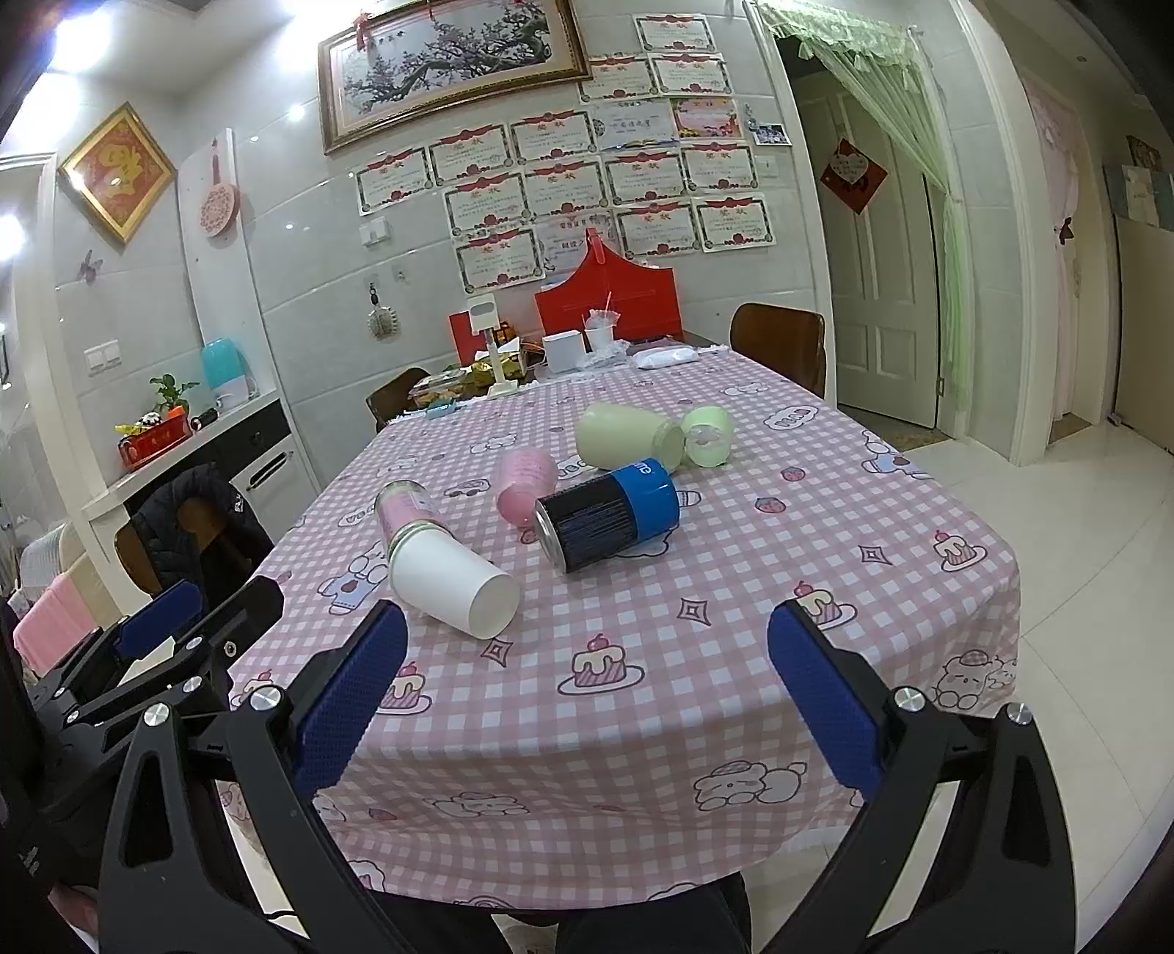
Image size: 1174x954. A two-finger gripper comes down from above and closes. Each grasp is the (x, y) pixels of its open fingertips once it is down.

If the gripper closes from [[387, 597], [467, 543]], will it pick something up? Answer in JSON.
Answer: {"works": true}

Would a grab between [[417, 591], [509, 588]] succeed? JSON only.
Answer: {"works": false, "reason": "finger_hits_object"}

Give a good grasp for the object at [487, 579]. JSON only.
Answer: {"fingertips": [[415, 618], [494, 558]]}

